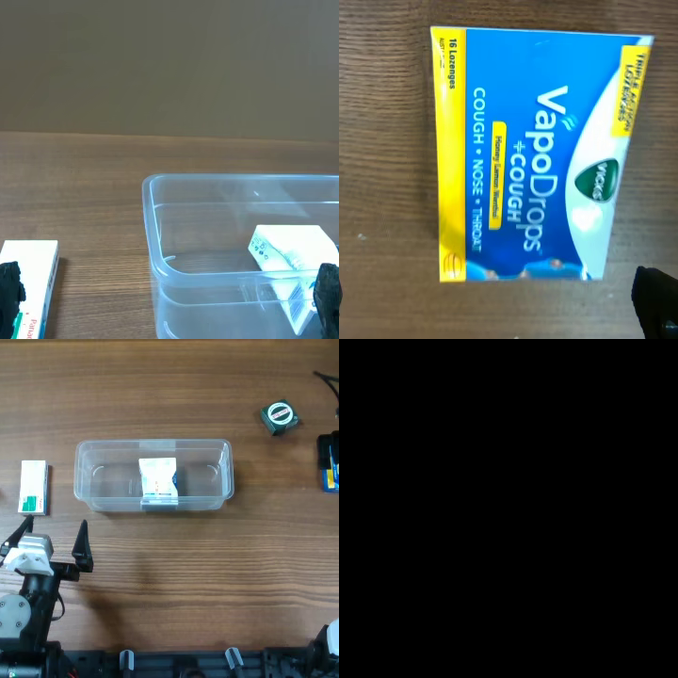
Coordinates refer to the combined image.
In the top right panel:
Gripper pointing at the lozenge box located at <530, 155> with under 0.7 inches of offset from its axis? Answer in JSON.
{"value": false}
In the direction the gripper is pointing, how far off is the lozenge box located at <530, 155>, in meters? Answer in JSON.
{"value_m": 0.042}
